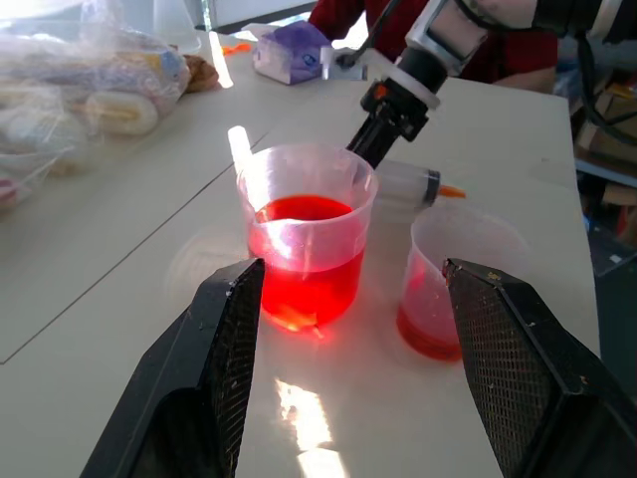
point (x=182, y=246) depth from viewpoint: 36.0 centimetres
point (x=437, y=351) depth from viewpoint: 27.3 centimetres
point (x=432, y=91) depth from viewpoint: 32.8 centimetres
point (x=180, y=255) depth from viewpoint: 35.1 centimetres
